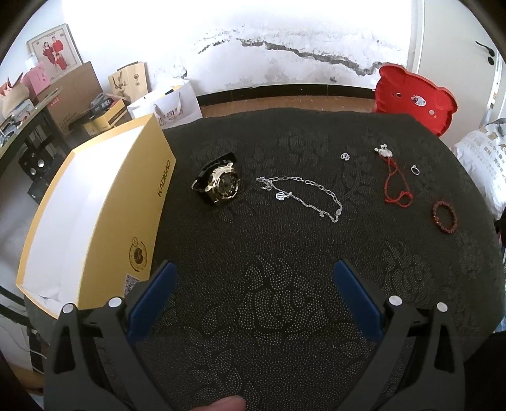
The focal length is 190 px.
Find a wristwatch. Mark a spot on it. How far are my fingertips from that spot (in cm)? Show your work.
Where the fingertips would meet: at (252, 256), depth ≈ 13.1 cm
Wristwatch: at (217, 181), depth ≈ 23.8 cm
Forward = object depth − fingertip depth = 23.8 − 13.1 = 10.7 cm
Right of the fingertips ≈ -4.5 cm
Down from the fingertips ≈ -6.5 cm
Straight-line distance = √(forward² + right² + down²) = √(10.7² + (-4.5)² + (-6.5)²) = 13.3 cm
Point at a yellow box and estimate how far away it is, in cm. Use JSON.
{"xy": [92, 236], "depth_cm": 12.8}
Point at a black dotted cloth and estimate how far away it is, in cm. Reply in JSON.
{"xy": [255, 321], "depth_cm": 17.6}
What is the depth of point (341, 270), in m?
0.100
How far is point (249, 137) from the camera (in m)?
0.352
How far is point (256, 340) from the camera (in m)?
0.163
